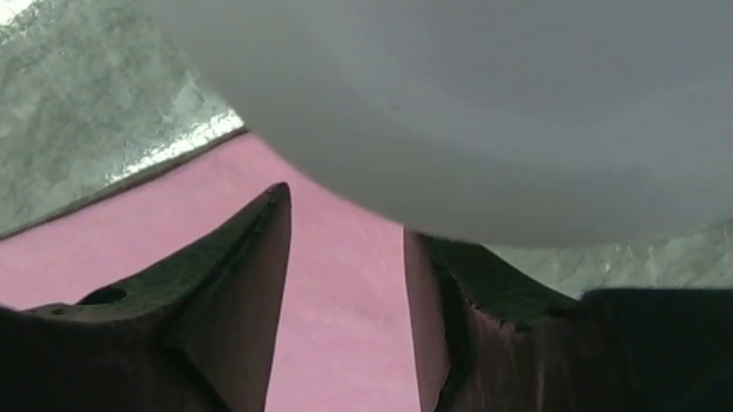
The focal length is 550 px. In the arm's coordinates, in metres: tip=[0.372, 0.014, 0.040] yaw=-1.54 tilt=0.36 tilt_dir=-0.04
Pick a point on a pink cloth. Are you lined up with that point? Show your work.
Pink cloth: at (342, 404)
Going straight down, the gripper lands at: (346, 145)
Offset right in the picture ~ -0.006 m
Offset up in the picture ~ -0.135 m
Picture right, in the arm's axes = (cos(yaw), sin(yaw)) = (cos(-1.54), sin(-1.54)) = (0.031, -1.000)
Picture up, in the arm's axes = (-sin(yaw), cos(yaw)) = (1.000, 0.031)
Move = offset right * picture right + offset up * picture up = -0.006 * (0.031, -1.000) + (-0.135) * (1.000, 0.031) = (-0.135, 0.002) m
New position = tip + move = (0.372, 0.014) + (-0.135, 0.002) = (0.237, 0.016) m
Length of the move = sqrt((-0.135)**2 + 0.002**2) = 0.135 m
Lined up (within 0.02 m)? 0.135 >= 0.02, so no
